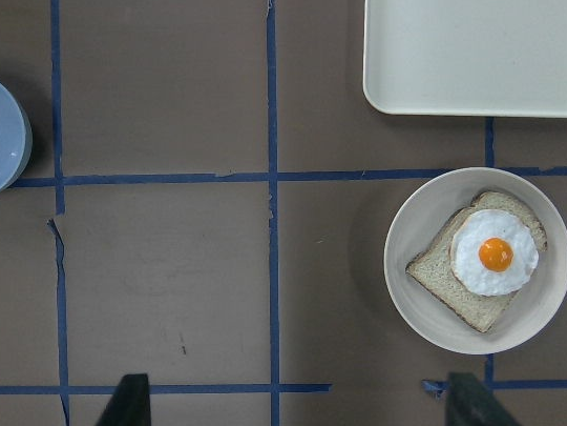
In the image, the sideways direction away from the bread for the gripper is left.
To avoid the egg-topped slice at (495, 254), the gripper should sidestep left.
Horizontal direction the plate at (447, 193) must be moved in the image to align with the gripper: left.
